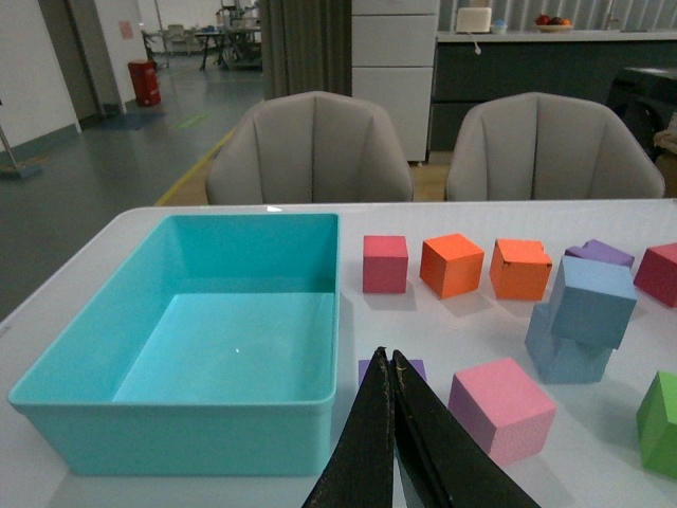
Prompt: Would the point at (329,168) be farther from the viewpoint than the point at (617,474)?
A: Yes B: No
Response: A

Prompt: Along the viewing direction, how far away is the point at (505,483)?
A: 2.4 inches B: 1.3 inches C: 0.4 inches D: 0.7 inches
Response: A

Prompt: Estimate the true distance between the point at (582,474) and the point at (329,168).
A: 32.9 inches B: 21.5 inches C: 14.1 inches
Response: A

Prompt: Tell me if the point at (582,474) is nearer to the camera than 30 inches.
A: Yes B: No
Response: A

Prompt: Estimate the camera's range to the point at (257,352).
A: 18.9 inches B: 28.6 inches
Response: A

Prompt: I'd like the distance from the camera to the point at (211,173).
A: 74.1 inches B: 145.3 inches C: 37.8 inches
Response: C

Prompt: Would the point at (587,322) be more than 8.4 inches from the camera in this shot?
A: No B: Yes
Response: B

